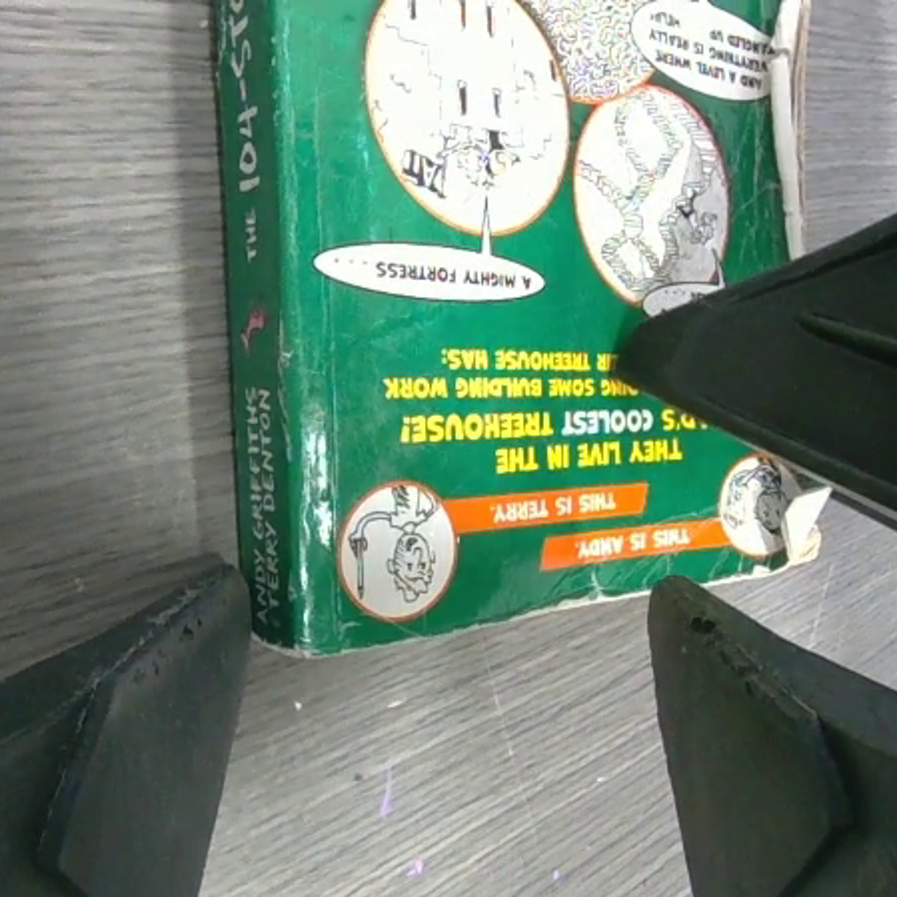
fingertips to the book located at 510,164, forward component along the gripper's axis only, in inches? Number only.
2.3

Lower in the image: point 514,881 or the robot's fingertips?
Point 514,881

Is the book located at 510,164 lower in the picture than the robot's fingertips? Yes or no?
No

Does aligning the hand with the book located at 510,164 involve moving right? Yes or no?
Yes

